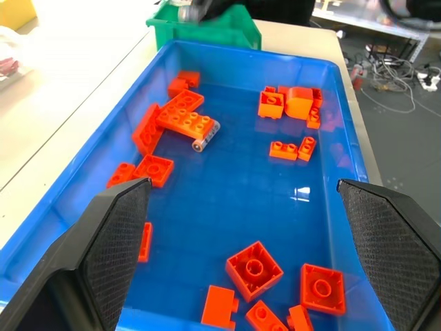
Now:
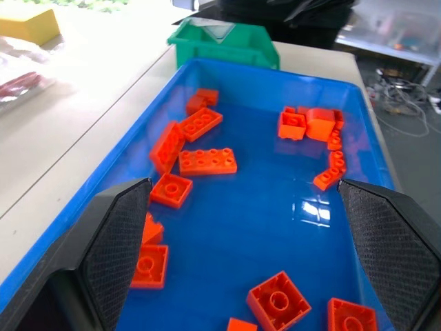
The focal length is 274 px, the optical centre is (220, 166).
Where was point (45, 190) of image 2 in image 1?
[31, 176]
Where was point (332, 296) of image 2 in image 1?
[304, 262]
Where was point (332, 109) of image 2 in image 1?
[311, 88]
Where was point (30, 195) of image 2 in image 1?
[16, 181]
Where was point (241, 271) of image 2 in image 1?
[221, 243]
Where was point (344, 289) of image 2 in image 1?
[316, 256]
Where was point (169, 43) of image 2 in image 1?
[148, 24]
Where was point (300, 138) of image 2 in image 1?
[279, 116]
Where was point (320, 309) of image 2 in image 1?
[293, 274]
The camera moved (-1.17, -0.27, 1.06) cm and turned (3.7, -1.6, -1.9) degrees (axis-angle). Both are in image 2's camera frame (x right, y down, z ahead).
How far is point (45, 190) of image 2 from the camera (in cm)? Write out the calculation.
Same point in image 1: (31, 176)
Lens distortion: small
With the camera's turn undone = (31, 176) rotated by (-3.7, 1.6, 1.9) degrees = (41, 187)
Shift in x = 41 - 45 = -4 px, too small to triangulate
Estimated depth ≈ 26.5 cm
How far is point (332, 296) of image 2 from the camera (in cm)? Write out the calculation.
Same point in image 1: (304, 262)
Lens distortion: small
With the camera's turn undone = (304, 262) rotated by (-3.7, 1.6, 1.9) degrees = (311, 286)
Shift in x = 311 - 332 = -21 px
Pixels from centre = 311 - 220 = 91 px
Depth = (focal length * move right - pixels from centre * move ahead) / shift = (274 * (-1.17) - 91 * 1.06) / (-21) = (-320.58 - 96.46) / (-21) = -417.04 / (-21) = 19.9 cm
